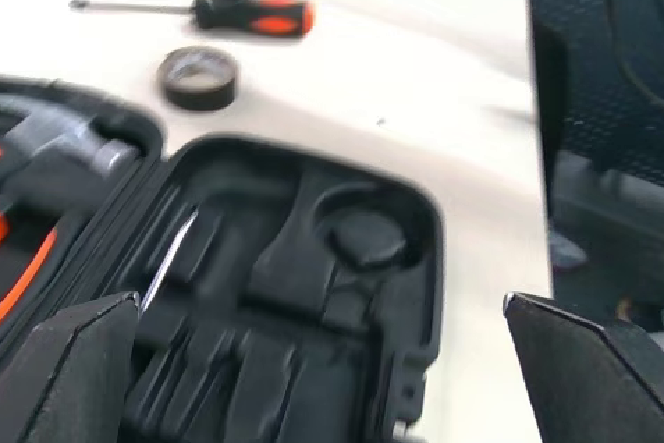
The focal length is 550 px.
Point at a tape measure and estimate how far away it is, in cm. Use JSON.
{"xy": [198, 74], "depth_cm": 34.1}
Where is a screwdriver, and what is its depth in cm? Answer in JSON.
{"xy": [266, 17], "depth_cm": 38.5}
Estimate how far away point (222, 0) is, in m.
0.390
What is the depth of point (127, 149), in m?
0.282
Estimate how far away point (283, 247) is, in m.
0.254
